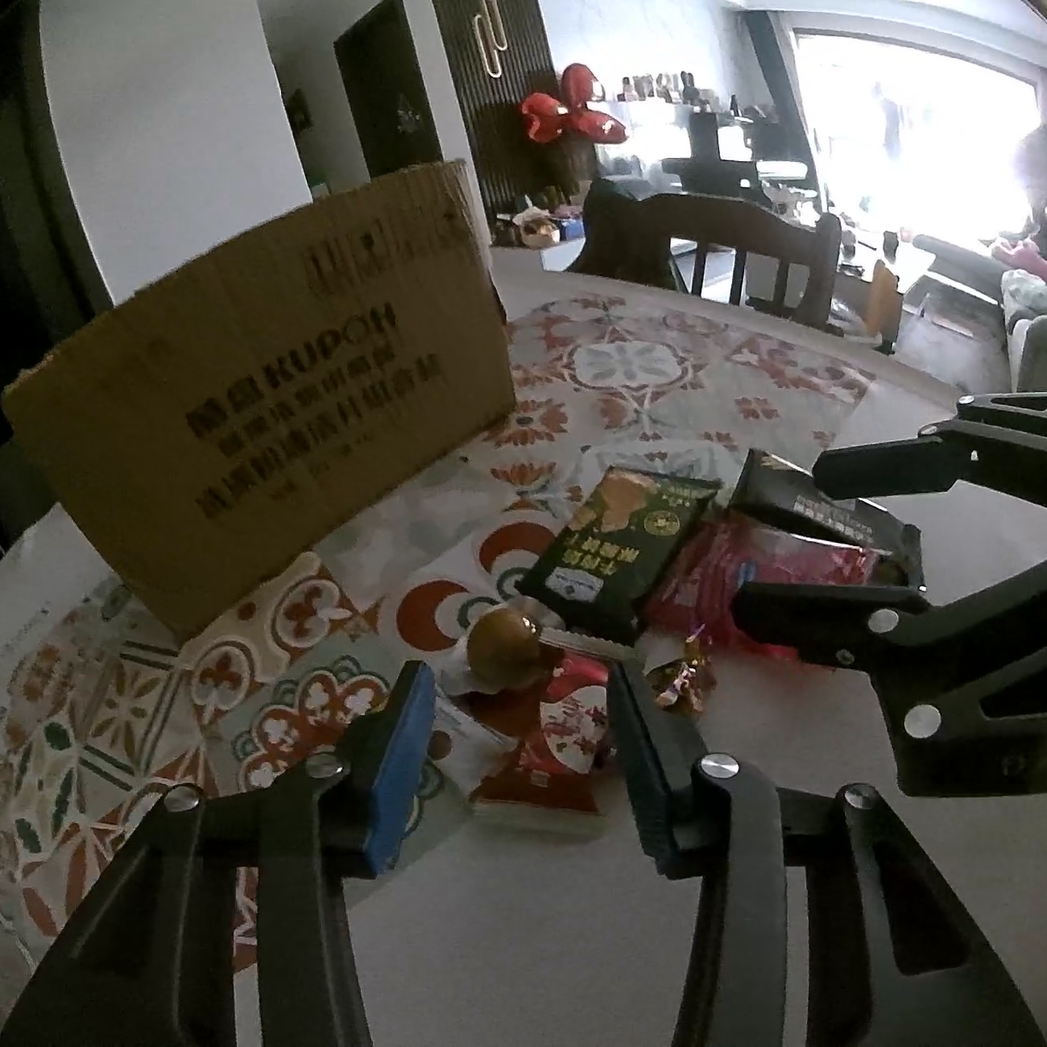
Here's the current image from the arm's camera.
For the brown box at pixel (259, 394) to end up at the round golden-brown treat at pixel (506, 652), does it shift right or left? Right.
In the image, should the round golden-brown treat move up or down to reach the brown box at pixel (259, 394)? Up.
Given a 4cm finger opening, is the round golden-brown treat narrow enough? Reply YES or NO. YES.
